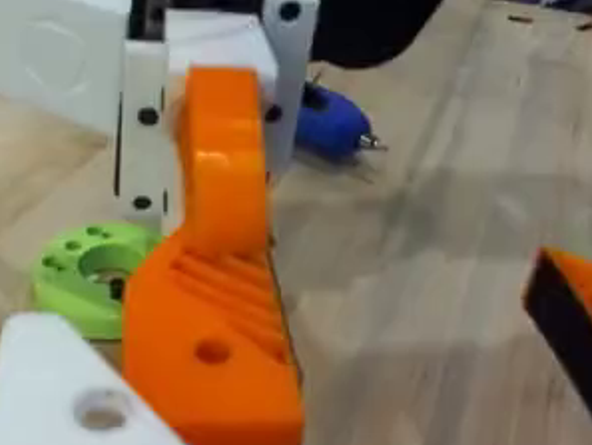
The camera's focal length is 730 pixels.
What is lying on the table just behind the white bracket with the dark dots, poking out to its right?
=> A blue object with a pointed tip
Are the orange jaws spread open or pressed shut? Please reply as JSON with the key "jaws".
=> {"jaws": "open"}
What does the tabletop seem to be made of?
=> It seems to be made of light-coloured wood.
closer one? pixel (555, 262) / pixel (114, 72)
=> Pixel (555, 262)
